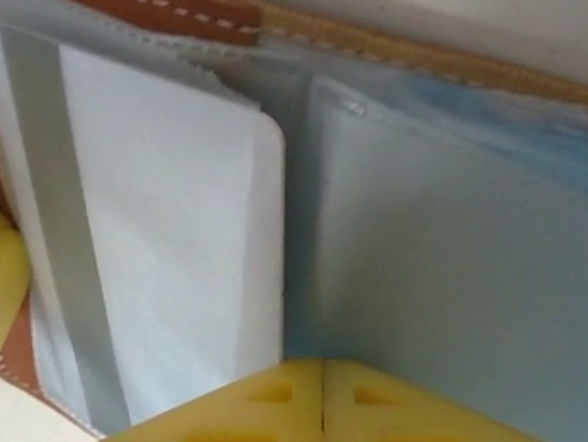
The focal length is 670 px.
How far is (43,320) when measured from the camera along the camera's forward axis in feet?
0.423

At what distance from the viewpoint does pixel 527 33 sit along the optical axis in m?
0.070

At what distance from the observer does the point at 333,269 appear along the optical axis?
0.088 metres

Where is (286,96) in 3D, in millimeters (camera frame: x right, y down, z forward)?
(-1, -15, 79)

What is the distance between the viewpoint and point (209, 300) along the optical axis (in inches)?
3.80

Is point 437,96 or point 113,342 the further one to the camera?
point 113,342

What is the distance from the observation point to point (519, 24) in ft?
0.228

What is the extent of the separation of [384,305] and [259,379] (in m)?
0.019

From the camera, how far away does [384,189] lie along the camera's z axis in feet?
0.260

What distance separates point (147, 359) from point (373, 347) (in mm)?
41

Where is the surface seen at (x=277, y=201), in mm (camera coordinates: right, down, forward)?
(-2, -3, 81)

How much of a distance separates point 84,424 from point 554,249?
108 millimetres

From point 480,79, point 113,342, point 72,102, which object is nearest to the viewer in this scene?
point 480,79

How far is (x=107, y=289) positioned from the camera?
10.9 cm

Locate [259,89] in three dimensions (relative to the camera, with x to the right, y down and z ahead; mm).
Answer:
(-4, -16, 80)

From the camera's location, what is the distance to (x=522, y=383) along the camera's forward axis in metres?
0.086

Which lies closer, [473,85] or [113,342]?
[473,85]

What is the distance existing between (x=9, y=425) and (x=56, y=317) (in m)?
0.067

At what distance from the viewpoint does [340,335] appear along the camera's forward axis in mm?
94

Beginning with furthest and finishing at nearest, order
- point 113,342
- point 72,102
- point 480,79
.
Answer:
point 113,342
point 72,102
point 480,79

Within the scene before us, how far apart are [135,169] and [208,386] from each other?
0.124 feet
